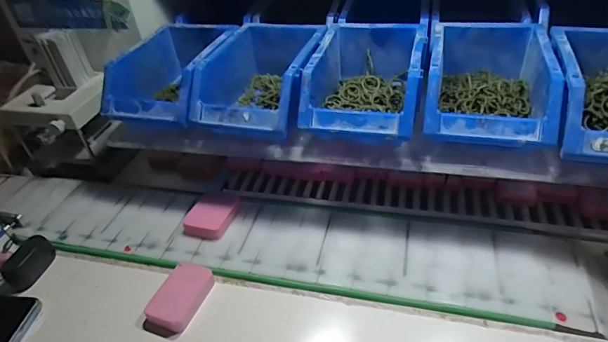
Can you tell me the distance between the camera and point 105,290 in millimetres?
468

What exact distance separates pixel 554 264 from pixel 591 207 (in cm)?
10.1

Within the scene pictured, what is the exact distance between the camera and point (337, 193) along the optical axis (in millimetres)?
569

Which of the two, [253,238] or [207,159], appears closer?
[253,238]

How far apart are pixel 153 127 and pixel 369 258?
30.9 centimetres

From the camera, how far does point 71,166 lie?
696 millimetres

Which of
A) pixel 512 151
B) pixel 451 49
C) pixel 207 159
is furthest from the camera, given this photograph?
pixel 207 159

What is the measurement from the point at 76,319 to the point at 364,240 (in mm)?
327

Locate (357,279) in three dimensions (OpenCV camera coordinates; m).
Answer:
(0.057, 0.117, 0.447)

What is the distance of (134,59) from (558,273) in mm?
561

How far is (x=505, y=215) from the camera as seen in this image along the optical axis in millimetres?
511

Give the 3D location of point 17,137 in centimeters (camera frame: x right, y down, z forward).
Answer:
(-47.1, -5.5, 68.3)

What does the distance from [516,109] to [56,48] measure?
0.610 meters

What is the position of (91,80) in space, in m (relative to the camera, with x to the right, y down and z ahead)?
(-0.327, -0.140, 0.639)

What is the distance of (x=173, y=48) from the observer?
1.981ft

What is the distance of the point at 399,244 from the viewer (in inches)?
18.92

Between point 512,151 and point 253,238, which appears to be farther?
point 253,238

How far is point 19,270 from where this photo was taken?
48.4 centimetres

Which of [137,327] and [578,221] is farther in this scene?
[578,221]

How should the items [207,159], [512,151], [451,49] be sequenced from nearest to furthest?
[512,151]
[451,49]
[207,159]

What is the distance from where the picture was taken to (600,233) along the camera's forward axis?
0.477 meters

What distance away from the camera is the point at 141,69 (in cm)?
56.1

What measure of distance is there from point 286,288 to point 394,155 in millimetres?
187
